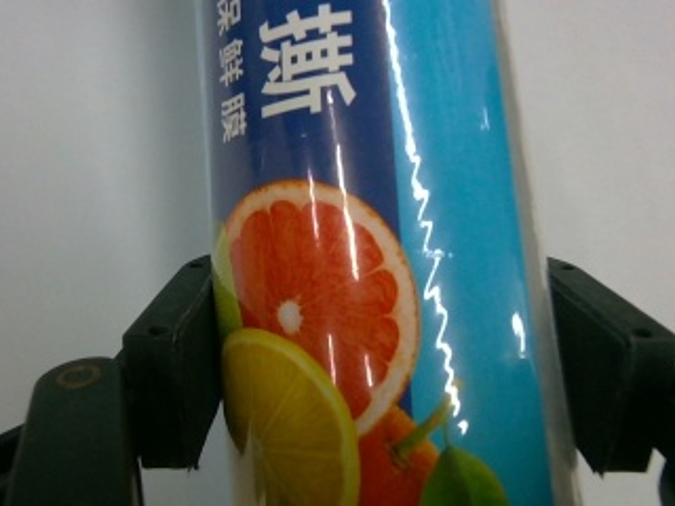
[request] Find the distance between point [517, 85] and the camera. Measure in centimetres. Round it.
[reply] 20 centimetres
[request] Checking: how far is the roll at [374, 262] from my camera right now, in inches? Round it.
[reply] 2 inches
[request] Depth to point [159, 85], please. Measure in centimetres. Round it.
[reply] 15 centimetres
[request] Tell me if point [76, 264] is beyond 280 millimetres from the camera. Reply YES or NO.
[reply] NO
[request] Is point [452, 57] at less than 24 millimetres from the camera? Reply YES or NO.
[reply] NO
